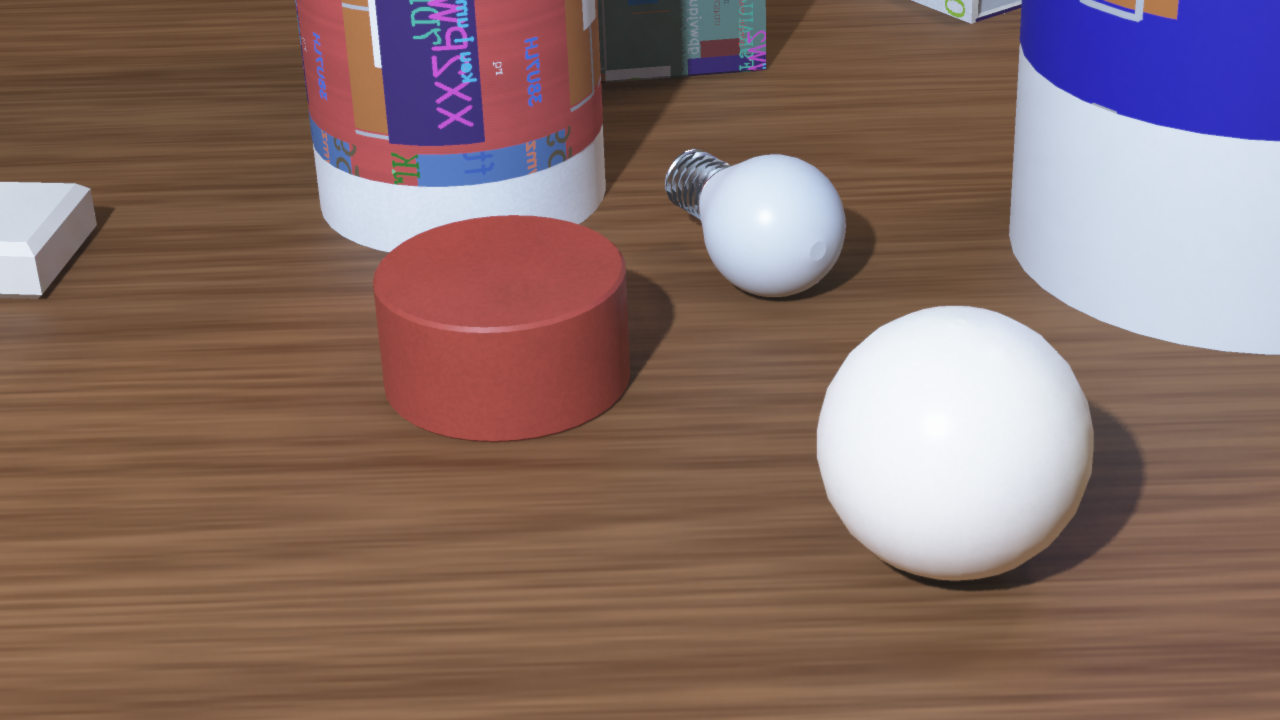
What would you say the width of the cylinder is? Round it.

4 centimeters wide.

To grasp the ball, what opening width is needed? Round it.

It's about 4 centimeters across.

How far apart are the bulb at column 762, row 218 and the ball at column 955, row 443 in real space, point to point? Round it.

I get 10 centimeters.

